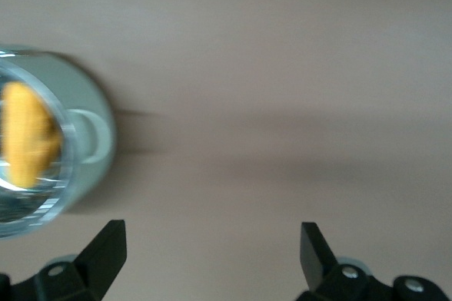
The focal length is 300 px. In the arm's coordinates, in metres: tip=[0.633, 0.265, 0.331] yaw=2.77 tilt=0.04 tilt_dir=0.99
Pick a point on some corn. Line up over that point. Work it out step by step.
Corn: pixel (31, 140)
Spot straight below the gripper: (228, 125)
Offset right in the picture ≈ -0.283 m
Offset up in the picture ≈ -0.006 m
Picture right, in the arm's axes = (cos(yaw), sin(yaw)) = (cos(2.77), sin(2.77)) = (-0.932, 0.363)
Picture up, in the arm's axes = (-sin(yaw), cos(yaw)) = (-0.363, -0.932)
Move = offset right * picture right + offset up * picture up = -0.283 * (-0.932, 0.363) + (-0.006) * (-0.363, -0.932) = (0.266, -0.097) m
Goal = tip + move = (0.633, 0.265) + (0.266, -0.097) = (0.899, 0.168) m
Length of the move = sqrt(0.266^2 + (-0.097)^2) = 0.283 m
Lined up before the move (within 0.02 m)? 0.283 >= 0.02, so no
